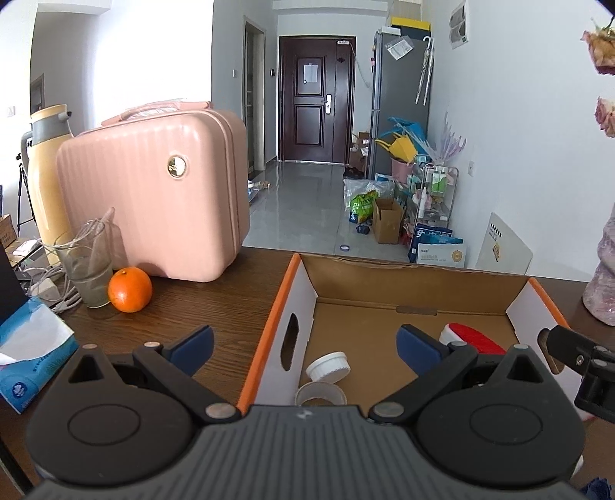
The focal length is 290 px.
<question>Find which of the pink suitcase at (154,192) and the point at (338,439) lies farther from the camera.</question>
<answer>pink suitcase at (154,192)</answer>
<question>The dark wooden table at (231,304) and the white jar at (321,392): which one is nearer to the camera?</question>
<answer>white jar</answer>
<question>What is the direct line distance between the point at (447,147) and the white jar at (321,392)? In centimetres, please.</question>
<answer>220.2</answer>
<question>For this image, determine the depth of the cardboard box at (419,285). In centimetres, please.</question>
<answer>34.4</answer>
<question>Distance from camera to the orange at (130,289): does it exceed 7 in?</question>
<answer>yes</answer>
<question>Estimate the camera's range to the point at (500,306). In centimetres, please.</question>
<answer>33.9</answer>
